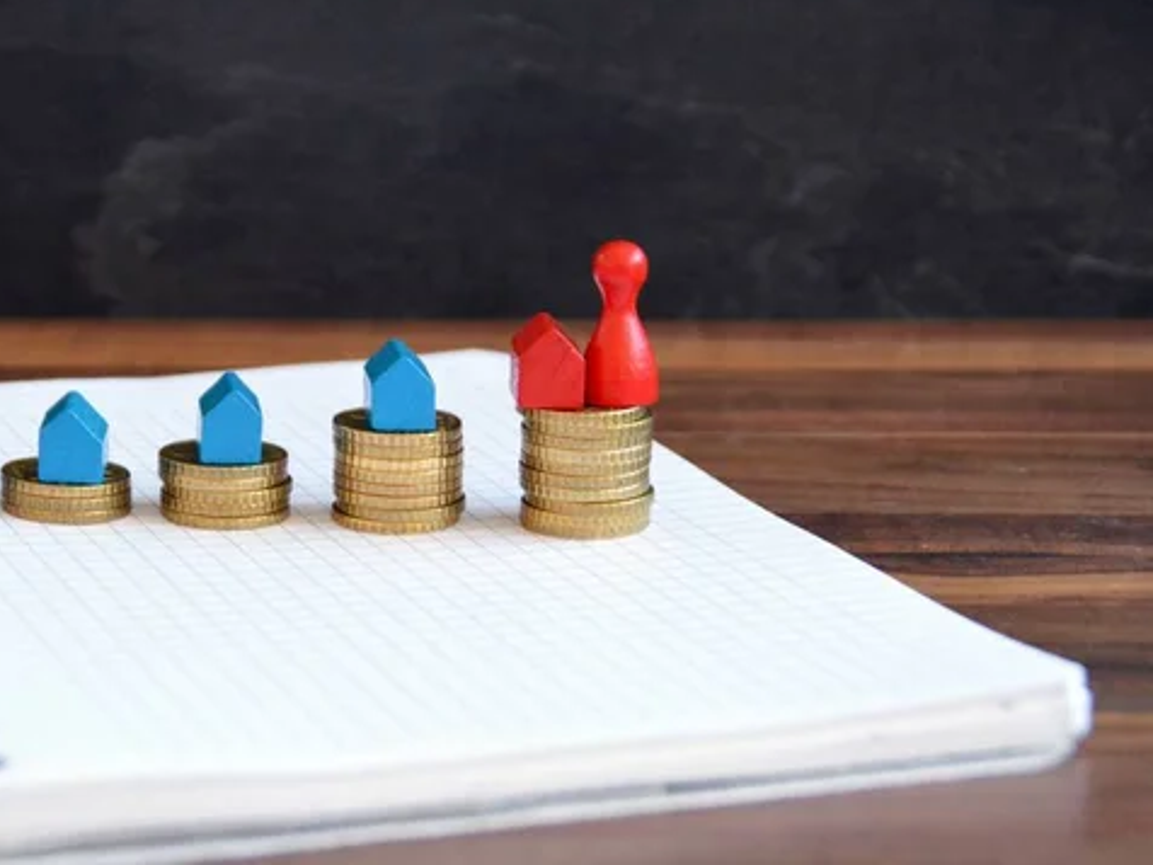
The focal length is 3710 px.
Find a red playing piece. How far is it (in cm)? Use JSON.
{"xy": [621, 333], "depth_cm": 57.1}
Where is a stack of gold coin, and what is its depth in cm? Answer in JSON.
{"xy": [398, 476], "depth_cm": 56.9}
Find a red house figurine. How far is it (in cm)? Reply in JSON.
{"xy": [546, 367], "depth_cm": 56.7}
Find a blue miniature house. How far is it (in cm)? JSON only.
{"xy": [398, 391], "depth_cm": 57.1}
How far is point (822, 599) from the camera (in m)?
0.532
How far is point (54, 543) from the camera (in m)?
0.557
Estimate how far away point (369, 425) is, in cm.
57.3
